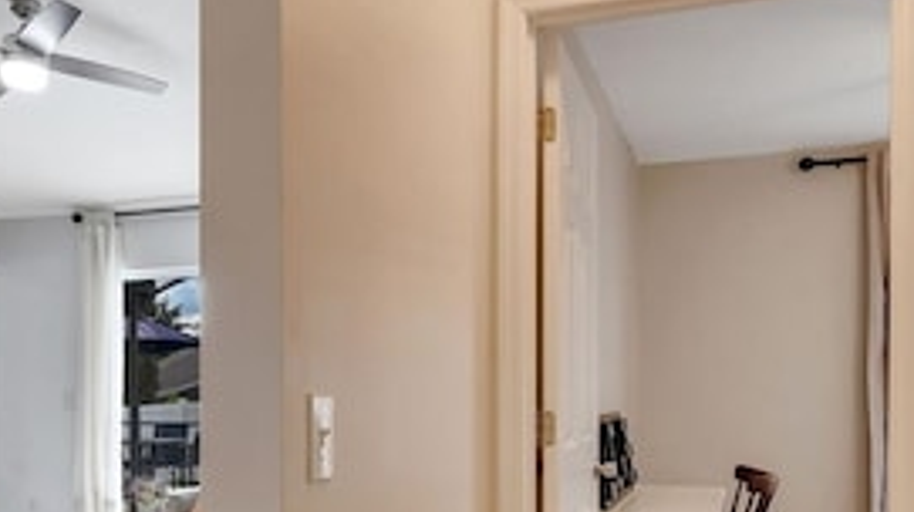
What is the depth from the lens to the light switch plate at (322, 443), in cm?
131.2
